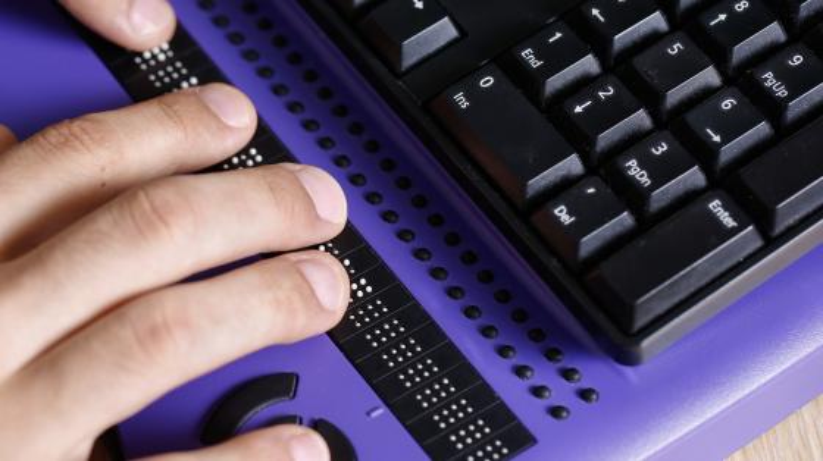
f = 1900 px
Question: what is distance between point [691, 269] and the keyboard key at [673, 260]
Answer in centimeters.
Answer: 0.4 cm.

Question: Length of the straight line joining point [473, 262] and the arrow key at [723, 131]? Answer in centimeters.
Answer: 6.0 cm.

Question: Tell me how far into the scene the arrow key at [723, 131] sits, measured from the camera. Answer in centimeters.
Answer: 39.0 cm.

